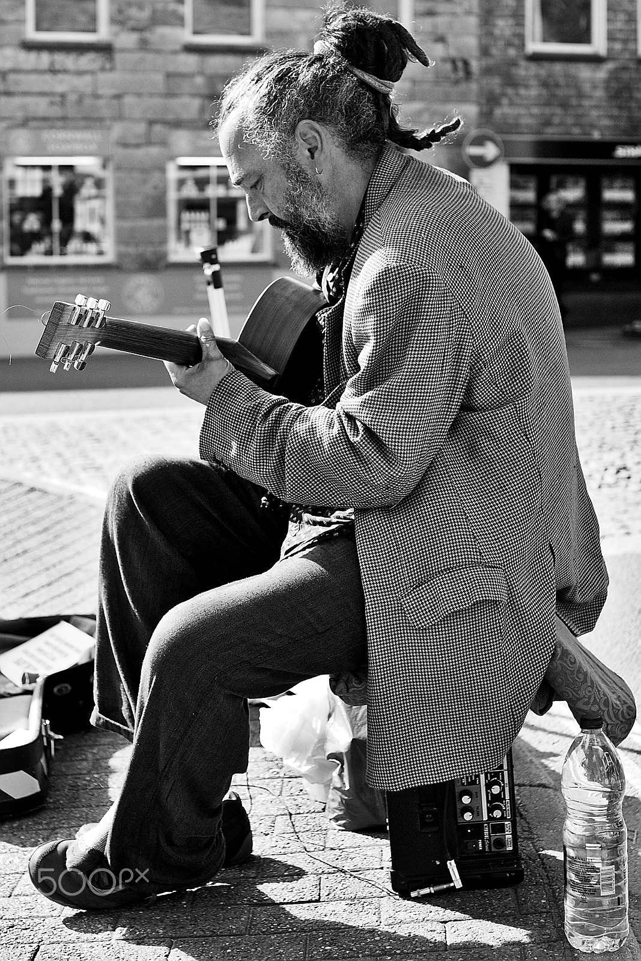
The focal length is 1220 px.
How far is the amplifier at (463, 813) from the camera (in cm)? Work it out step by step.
Edges: (507, 751), (520, 881)
Physical size ≈ 26.3 cm
Size in pixels = √((520 - 507)² + (881 - 751)²) = 131 px
Distance from the camera = focal length × physical size / size in pixels = 1220 × 26.3 / 131 = 244.9 cm
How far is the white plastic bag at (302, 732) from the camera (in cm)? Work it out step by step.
Edges: (314, 677), (323, 803)
Physical size ≈ 30.3 cm
Size in pixels = √((323 - 314)² + (803 - 677)²) = 126 px
Distance from the camera = focal length × physical size / size in pixels = 1220 × 30.3 / 126 = 293.4 cm
